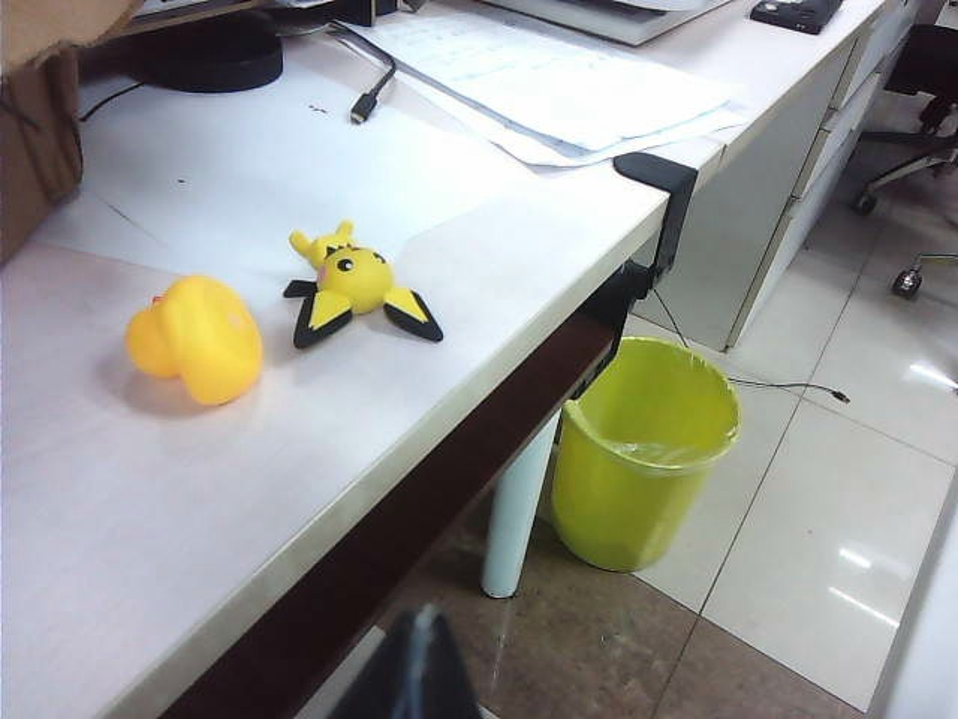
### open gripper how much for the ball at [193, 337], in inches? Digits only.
1.6

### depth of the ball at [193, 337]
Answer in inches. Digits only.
9.4

